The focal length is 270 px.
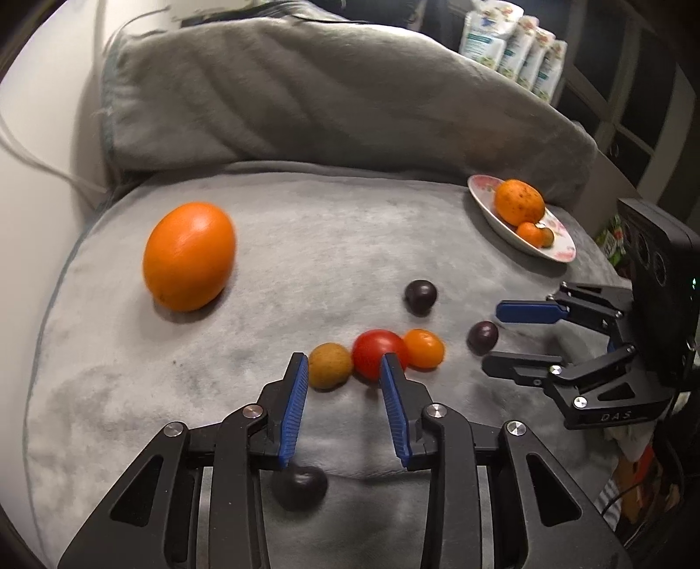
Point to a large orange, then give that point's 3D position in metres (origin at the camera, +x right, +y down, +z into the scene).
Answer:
[189,256], at (-0.089, -0.019, 0.135)

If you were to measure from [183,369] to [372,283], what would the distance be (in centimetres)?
14.6

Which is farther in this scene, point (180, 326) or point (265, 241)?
point (265, 241)

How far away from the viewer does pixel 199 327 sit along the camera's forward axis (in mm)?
155

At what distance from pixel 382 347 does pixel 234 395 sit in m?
0.086

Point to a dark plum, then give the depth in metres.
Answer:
[299, 482], 0.096 metres

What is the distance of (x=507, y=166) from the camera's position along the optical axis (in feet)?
1.145

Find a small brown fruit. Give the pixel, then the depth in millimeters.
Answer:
[329,366], 137 millimeters

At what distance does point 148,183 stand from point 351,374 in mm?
309

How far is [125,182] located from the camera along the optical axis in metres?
0.221

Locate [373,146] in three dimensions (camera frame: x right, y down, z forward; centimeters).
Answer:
(3.5, -17.5, 29.3)

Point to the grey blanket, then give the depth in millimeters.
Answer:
(218, 372), 139 millimeters

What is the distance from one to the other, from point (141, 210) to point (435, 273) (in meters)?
0.303

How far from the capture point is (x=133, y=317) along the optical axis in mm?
148

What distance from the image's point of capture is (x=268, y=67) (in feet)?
0.642

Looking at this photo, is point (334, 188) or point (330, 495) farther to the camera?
point (334, 188)

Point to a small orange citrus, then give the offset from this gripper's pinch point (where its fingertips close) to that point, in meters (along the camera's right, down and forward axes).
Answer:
[423, 348], offset (0.048, 0.000, 0.025)

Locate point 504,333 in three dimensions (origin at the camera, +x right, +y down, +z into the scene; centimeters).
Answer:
(13.0, 3.5, 19.0)

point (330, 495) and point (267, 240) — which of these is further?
point (267, 240)

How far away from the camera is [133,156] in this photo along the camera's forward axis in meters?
0.192

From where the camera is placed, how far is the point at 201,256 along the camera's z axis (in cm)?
14.0

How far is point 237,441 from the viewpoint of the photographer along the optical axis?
6.3 cm

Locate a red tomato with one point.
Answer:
(378, 355)
